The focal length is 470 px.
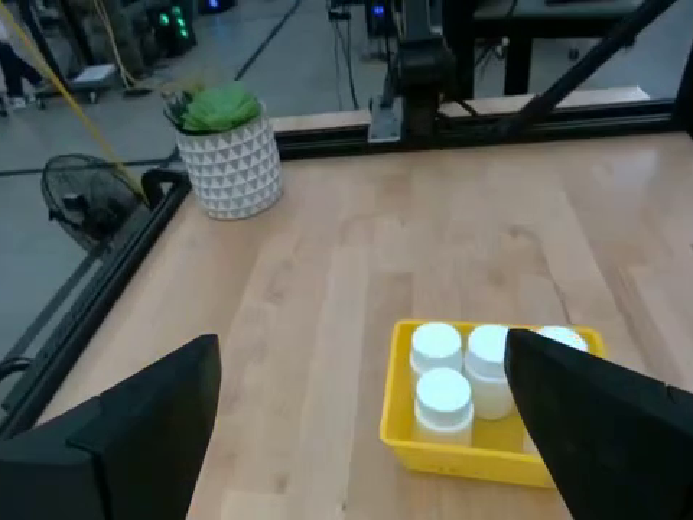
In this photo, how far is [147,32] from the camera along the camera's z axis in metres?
4.290

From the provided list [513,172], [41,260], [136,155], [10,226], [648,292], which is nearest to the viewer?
[648,292]

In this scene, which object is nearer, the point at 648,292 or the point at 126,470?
the point at 126,470

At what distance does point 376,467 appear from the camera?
358mm

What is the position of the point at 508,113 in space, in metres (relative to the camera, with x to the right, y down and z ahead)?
(0.255, -0.231, 0.755)

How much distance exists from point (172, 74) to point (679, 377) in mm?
4534

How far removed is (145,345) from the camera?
0.484 meters

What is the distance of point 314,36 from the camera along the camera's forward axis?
4.437 metres

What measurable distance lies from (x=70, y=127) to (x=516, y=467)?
4.019m

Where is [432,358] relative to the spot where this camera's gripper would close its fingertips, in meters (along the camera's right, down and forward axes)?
(0.059, 0.052, 0.235)

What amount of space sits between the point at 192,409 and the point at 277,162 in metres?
0.612

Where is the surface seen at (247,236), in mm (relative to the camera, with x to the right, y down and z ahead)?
(-133, -32, 621)

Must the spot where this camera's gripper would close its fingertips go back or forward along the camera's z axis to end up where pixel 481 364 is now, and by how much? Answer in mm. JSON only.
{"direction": "forward", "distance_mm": 233}

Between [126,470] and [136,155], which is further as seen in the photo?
[136,155]

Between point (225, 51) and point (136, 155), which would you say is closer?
point (136, 155)

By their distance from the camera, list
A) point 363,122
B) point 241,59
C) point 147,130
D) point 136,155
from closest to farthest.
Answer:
point 363,122 < point 136,155 < point 147,130 < point 241,59

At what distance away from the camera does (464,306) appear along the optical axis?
478 mm

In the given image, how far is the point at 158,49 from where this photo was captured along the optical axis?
4.450 m

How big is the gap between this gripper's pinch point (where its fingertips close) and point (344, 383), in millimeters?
324

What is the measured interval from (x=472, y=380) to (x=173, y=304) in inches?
13.62

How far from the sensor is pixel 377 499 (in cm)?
33.8

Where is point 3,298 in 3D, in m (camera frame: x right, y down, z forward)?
(-1.529, 0.170, 1.971)

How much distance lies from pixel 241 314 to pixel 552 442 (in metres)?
0.443

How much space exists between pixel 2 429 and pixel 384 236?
0.444 m

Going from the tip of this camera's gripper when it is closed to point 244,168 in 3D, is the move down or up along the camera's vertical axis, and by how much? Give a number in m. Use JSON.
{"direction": "up", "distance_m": 0.142}

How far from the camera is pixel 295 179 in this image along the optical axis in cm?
72.2

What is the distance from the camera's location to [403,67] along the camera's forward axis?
0.672 metres
